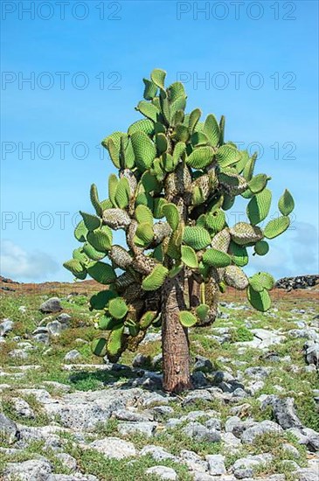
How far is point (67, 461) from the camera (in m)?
9.60
